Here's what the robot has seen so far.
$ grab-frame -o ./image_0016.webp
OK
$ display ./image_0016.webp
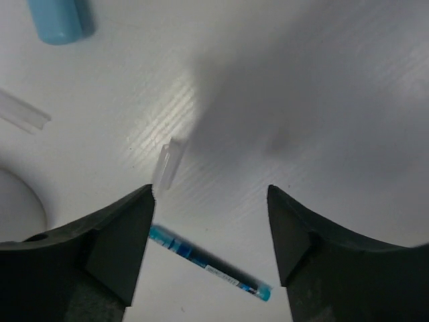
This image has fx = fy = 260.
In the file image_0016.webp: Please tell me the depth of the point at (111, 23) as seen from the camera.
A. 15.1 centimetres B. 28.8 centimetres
A

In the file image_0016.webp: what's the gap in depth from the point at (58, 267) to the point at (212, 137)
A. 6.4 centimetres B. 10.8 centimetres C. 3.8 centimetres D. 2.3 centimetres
B

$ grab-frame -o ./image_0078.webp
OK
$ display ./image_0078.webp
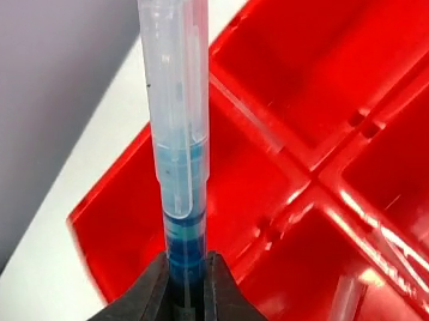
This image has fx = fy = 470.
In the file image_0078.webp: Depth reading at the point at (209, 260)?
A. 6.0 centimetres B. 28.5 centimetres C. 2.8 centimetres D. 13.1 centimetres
D

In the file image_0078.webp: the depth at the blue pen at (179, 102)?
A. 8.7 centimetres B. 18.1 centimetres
A

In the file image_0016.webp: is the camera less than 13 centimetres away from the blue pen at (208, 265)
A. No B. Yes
A

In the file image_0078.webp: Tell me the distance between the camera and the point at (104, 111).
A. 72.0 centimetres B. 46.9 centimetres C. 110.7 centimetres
B

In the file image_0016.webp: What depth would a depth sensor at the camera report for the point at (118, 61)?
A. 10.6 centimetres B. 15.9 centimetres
B

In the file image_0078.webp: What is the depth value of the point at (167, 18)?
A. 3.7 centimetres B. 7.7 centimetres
B

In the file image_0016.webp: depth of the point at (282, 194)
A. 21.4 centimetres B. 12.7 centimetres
B

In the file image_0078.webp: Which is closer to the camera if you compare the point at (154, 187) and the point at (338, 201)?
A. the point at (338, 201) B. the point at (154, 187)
A

